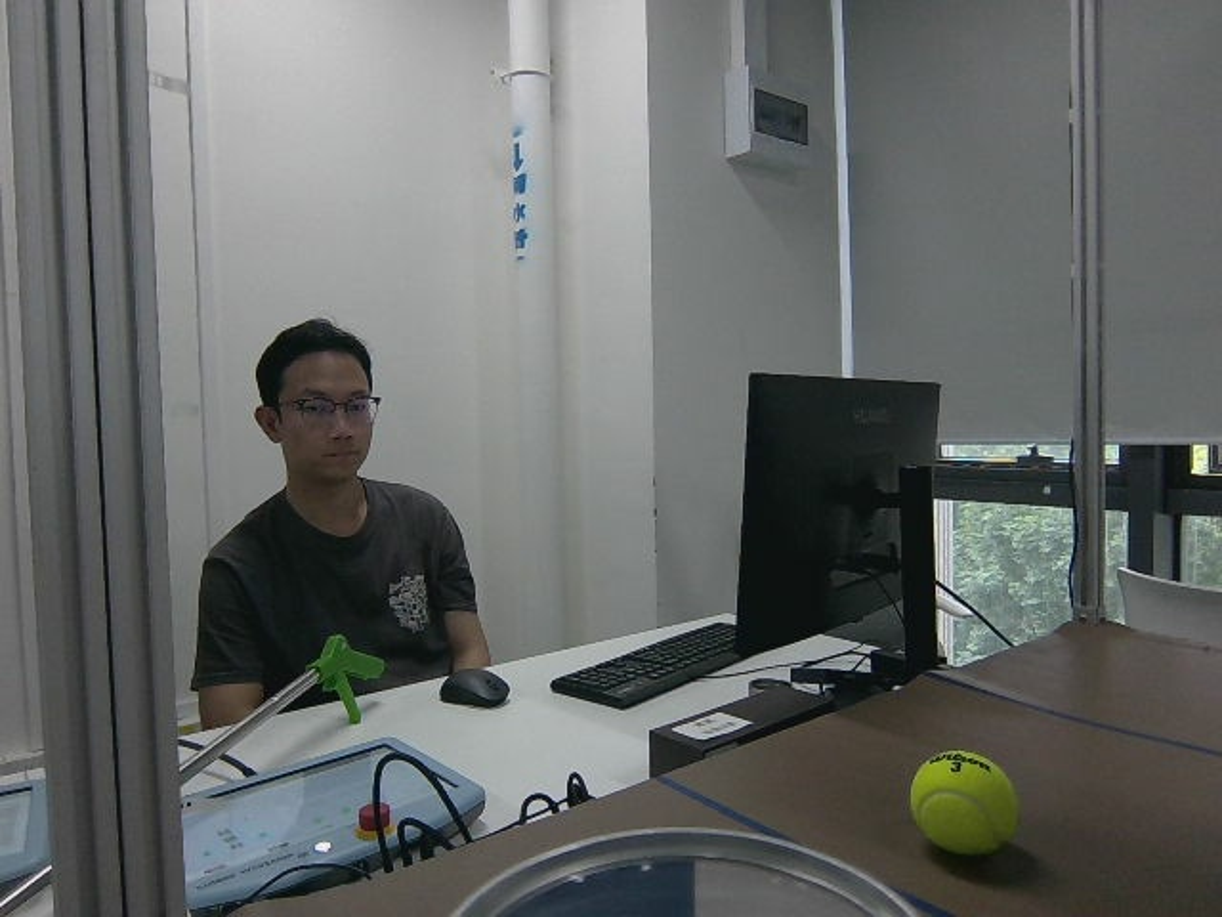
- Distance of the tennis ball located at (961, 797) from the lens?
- The tennis ball located at (961, 797) sits about 59.1 cm away.
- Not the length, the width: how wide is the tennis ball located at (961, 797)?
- The tennis ball located at (961, 797): about 6.7 cm.
